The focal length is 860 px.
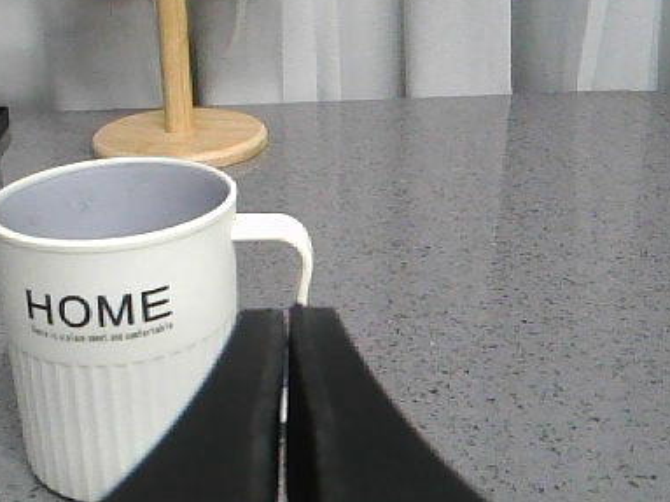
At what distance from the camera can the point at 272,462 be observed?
0.080 metres

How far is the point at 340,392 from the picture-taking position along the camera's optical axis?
0.298 feet

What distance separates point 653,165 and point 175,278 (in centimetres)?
43.6

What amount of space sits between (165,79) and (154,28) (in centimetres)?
11.1

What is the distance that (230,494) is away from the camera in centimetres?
7.3

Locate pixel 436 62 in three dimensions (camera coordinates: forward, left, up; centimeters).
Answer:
(73.9, -8.8, 16.3)

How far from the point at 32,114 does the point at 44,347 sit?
0.512 meters

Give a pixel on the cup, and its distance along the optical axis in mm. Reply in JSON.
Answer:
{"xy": [118, 313], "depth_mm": 261}

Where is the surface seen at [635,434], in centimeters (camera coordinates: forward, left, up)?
(33.4, -11.0, -6.6)

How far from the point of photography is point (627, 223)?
51.4 cm

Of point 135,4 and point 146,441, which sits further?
point 135,4

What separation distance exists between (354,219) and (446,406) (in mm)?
189

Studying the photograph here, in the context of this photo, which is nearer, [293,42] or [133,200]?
[133,200]

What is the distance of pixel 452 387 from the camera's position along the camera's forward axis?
361mm

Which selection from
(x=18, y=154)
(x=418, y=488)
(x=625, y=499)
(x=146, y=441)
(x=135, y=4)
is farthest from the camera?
(x=135, y=4)

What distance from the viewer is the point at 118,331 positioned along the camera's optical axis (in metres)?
0.263

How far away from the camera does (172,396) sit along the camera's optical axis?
28.0 centimetres

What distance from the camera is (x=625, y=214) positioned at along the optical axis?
1.722 ft
